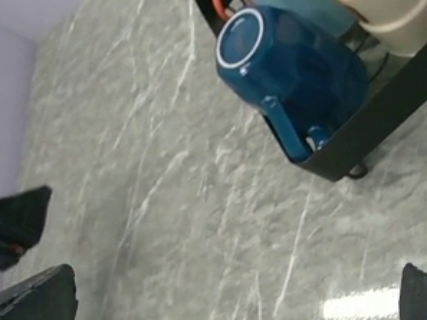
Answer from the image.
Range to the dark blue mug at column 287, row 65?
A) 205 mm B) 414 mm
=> B) 414 mm
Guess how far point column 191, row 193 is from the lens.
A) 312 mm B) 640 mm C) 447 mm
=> B) 640 mm
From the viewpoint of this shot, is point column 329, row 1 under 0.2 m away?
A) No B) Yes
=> A) No
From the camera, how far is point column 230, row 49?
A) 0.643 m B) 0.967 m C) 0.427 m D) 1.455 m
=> C) 0.427 m
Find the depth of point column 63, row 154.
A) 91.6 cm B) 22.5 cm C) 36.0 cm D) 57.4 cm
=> A) 91.6 cm
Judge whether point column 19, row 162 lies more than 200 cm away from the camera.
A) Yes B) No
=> B) No
